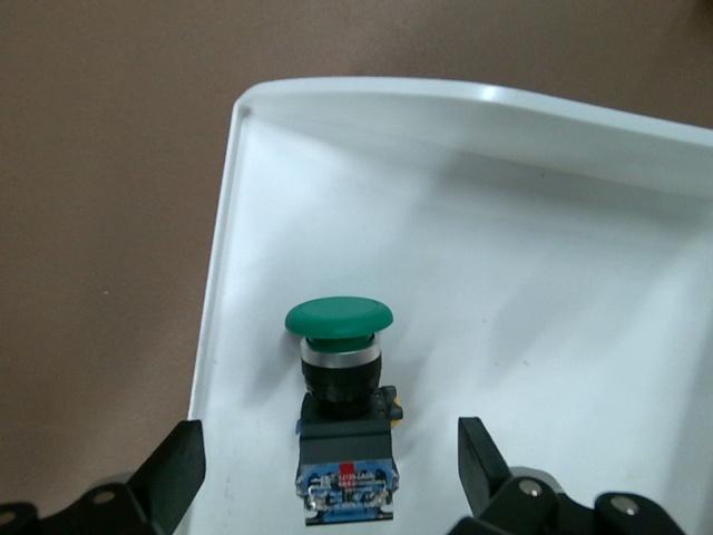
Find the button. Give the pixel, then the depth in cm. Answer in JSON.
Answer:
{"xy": [340, 412], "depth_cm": 19.5}

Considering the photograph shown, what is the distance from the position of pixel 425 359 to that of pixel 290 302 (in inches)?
3.41

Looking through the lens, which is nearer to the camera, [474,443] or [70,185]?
[474,443]

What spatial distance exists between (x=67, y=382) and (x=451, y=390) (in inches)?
9.12

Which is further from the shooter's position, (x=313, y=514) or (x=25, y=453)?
(x=25, y=453)

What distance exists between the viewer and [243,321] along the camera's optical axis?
245 mm

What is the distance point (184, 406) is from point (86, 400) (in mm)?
58

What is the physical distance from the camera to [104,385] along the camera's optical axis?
258 millimetres

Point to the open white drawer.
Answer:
(535, 279)

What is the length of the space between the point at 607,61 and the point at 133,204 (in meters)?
0.29

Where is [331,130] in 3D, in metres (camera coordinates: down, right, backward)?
(-0.075, -0.015, -0.234)

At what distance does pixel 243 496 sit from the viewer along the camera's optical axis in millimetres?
257

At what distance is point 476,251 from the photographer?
0.25 meters

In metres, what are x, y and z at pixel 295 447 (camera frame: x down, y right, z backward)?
(0.106, -0.038, -0.255)

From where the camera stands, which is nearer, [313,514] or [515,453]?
[313,514]

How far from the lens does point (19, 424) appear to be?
10.15 inches

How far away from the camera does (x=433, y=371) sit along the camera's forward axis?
0.850 ft

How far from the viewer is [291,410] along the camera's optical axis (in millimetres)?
252

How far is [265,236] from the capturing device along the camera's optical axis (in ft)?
0.80
